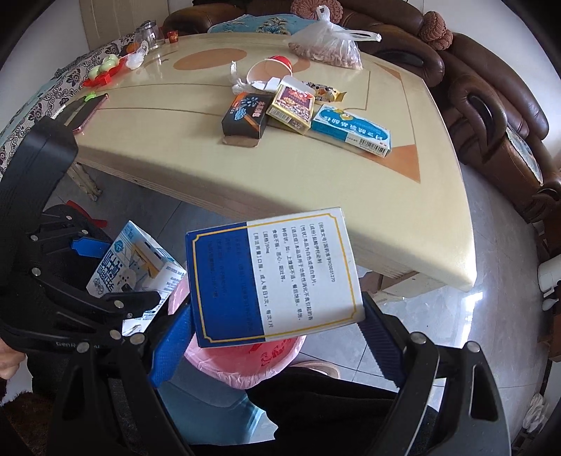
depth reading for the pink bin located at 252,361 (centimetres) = 38.9
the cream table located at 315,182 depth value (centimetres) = 23.7
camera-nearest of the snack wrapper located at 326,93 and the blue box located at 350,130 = blue box
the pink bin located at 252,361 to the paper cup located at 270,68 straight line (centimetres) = 54.3
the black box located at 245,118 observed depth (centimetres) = 24.0
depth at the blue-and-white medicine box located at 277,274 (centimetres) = 10.1
